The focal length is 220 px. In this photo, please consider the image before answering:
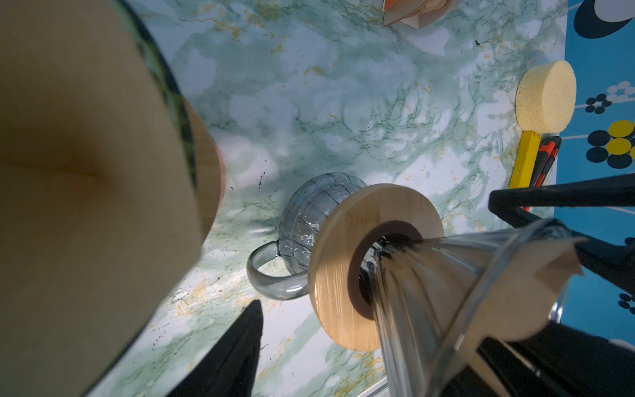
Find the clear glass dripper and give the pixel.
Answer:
(447, 291)

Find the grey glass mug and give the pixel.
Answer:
(306,212)

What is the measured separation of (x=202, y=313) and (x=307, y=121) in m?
0.19

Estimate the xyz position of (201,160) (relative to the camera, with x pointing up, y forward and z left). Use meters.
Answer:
(0.010, 0.097, 0.057)

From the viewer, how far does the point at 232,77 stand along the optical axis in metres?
0.18

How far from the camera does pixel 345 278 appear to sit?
126mm

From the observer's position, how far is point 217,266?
0.649 ft

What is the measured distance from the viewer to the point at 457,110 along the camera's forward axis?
11.75 inches

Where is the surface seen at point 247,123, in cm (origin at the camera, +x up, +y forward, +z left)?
(4.9, 19.3, 7.3)

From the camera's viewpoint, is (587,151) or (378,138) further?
(587,151)

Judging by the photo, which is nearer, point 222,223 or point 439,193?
point 222,223

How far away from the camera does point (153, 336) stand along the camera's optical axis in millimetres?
184

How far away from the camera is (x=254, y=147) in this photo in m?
0.20

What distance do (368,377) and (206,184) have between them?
32.2cm

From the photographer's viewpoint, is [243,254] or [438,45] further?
[438,45]

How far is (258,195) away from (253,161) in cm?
2.9

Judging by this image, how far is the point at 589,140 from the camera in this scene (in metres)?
0.42

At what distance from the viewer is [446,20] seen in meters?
0.27

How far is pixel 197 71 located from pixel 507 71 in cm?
41.0
